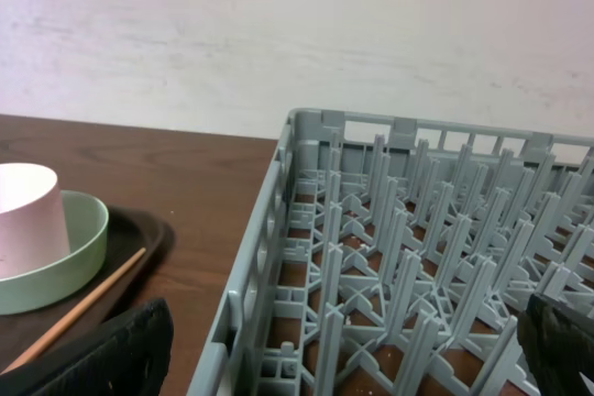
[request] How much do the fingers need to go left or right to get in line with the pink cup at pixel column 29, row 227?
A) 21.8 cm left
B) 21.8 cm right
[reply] A)
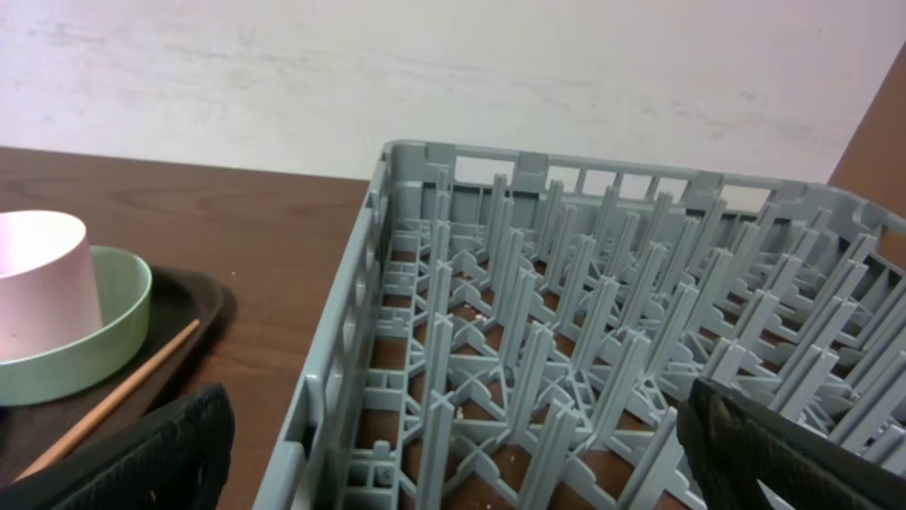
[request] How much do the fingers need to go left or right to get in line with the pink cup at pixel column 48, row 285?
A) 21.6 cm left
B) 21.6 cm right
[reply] A)
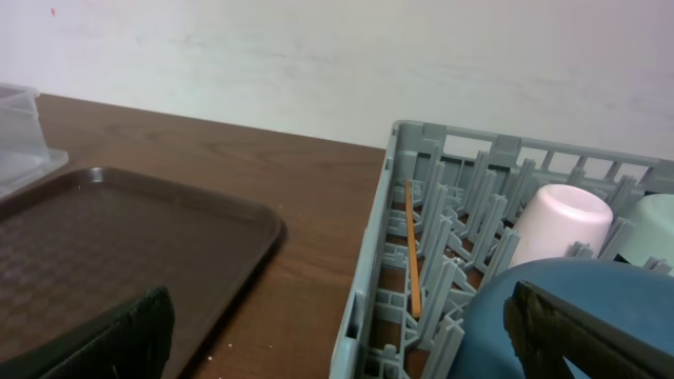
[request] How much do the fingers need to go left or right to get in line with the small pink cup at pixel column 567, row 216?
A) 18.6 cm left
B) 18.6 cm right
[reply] B)
